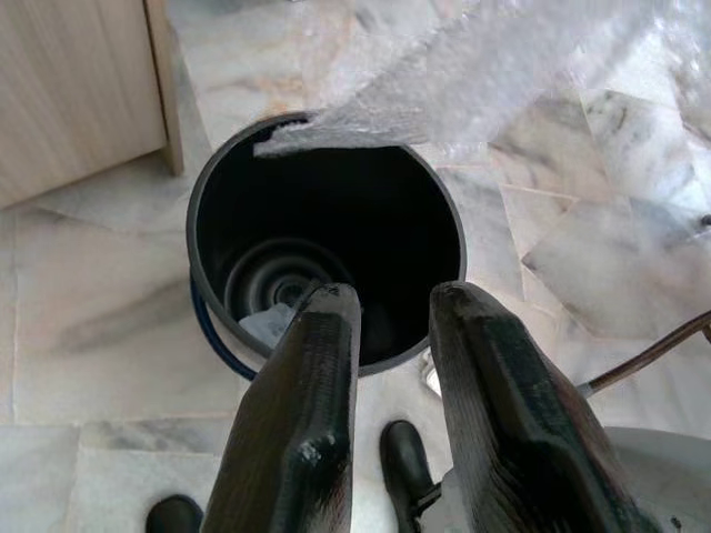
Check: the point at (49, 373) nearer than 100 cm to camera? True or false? True
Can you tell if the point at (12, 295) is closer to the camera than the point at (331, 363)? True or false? False
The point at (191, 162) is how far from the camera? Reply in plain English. Approximately 72.8 cm.
